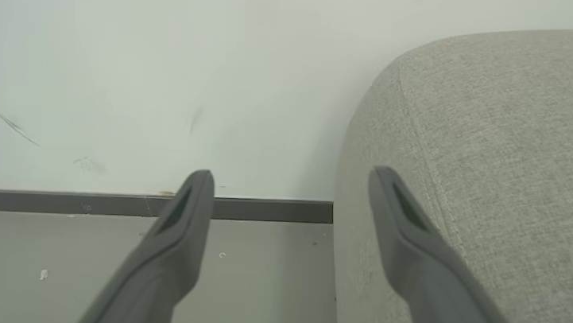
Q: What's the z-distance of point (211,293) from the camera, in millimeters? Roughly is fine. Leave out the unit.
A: 506
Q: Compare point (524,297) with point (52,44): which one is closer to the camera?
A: point (524,297)
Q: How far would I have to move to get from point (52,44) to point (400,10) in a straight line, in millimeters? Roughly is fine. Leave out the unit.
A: 367
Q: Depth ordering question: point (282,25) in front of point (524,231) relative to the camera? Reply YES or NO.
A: NO.
